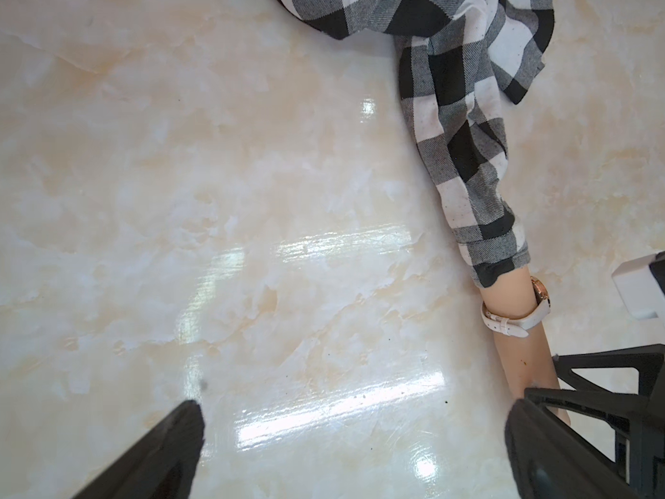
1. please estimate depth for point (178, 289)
254 mm
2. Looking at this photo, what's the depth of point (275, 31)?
260 mm
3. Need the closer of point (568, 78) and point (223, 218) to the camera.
point (223, 218)
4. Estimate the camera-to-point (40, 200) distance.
235 mm
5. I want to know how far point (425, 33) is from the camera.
246 mm
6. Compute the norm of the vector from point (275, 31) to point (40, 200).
204 mm
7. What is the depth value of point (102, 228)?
243 mm
